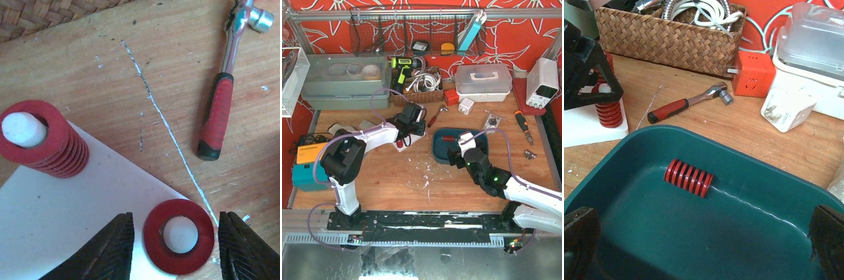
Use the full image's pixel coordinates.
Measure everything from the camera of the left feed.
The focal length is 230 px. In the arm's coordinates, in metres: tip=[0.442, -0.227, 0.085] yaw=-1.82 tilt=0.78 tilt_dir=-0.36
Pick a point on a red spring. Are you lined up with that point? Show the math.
Red spring: pixel (38, 142)
Where the gripper would land if lowered straight down: (175, 222)
Error right in the image ≈ -0.060 m
Error up in the image ≈ 0.033 m
Image right, in the arm's axes = (cos(yaw), sin(yaw)) = (cos(-1.82), sin(-1.82)) = (-0.247, -0.969)
Image up, in the arm's axes = (-sin(yaw), cos(yaw)) = (0.969, -0.247)
Move = error right × image right + error up × image up = -0.060 × (-0.247, -0.969) + 0.033 × (0.969, -0.247) = (0.047, 0.050) m
Target = tip + move = (0.442, -0.227) + (0.047, 0.050) = (0.489, -0.177) m
Length of the move = √(0.047² + 0.050²) = 0.069 m
Lined up (within 0.02 m)? 0.069 ≥ 0.02, so no
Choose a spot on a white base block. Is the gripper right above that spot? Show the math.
White base block: pixel (53, 216)
Where the gripper would land if lowered straight down: (175, 222)
Error right in the image ≈ -0.070 m
Error up in the image ≈ 0.003 m
Image right, in the arm's axes = (cos(yaw), sin(yaw)) = (cos(-1.82), sin(-1.82)) = (-0.247, -0.969)
Image up, in the arm's axes = (-sin(yaw), cos(yaw)) = (0.969, -0.247)
Move = error right × image right + error up × image up = -0.070 × (-0.247, -0.969) + 0.003 × (0.969, -0.247) = (0.020, 0.067) m
Target = tip + move = (0.442, -0.227) + (0.020, 0.067) = (0.462, -0.160) m
Length of the move = √(0.020² + 0.067²) = 0.070 m
Lined up (within 0.02 m)? 0.070 ≥ 0.02, so no
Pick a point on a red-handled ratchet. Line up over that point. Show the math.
Red-handled ratchet: pixel (222, 99)
Where the gripper would land if lowered straight down: (175, 222)
Error right in the image ≈ 0.038 m
Error up in the image ≈ 0.084 m
Image right, in the arm's axes = (cos(yaw), sin(yaw)) = (cos(-1.82), sin(-1.82)) = (-0.247, -0.969)
Image up, in the arm's axes = (-sin(yaw), cos(yaw)) = (0.969, -0.247)
Move = error right × image right + error up × image up = 0.038 × (-0.247, -0.969) + 0.084 × (0.969, -0.247) = (0.072, -0.058) m
Target = tip + move = (0.442, -0.227) + (0.072, -0.058) = (0.514, -0.285) m
Length of the move = √(0.072² + (-0.058)²) = 0.092 m
Lined up to begin with (within 0.02 m)? 0.092 ≥ 0.02, so no
